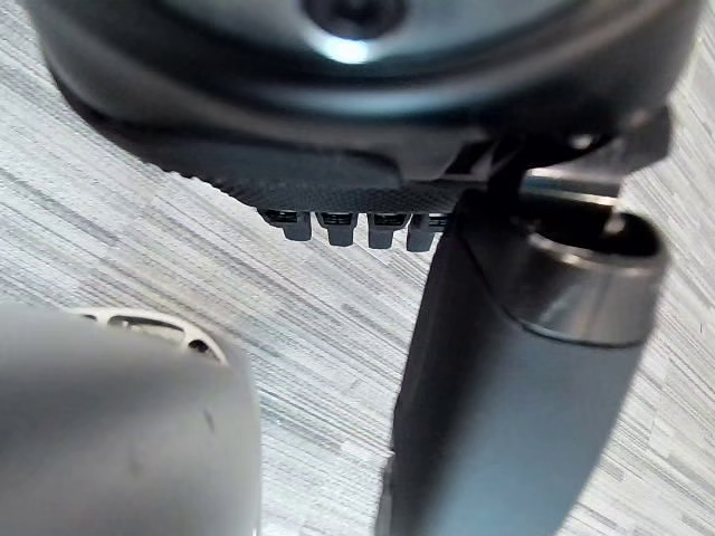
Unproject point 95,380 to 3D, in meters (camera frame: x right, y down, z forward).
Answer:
(-0.121, 0.042, 0.146)

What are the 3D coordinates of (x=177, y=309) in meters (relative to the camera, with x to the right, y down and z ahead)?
(-0.269, 0.035, 0.463)

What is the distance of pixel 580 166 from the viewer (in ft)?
0.155

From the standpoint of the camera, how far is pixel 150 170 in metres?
0.472

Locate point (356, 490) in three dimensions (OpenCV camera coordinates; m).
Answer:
(-0.022, 0.332, 0.534)

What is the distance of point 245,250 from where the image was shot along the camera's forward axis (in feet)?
1.659

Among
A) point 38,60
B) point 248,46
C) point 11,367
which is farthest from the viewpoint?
point 38,60

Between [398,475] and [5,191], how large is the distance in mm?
604

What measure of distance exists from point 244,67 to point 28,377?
16.4cm

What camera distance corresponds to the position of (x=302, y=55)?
0.039 m

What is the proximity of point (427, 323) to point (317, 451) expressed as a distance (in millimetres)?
532

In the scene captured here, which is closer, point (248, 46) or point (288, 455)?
point (248, 46)

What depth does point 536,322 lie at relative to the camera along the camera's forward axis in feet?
0.140

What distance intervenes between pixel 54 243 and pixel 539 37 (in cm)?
57.6

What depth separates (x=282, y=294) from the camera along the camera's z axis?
519mm

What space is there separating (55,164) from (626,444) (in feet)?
4.364

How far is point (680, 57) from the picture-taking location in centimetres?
4.2

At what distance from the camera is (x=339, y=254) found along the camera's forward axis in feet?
1.842

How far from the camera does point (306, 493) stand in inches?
19.97

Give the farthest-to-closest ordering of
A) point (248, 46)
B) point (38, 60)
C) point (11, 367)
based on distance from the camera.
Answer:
point (38, 60), point (11, 367), point (248, 46)

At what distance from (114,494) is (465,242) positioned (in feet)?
0.747

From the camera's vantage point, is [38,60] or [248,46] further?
[38,60]
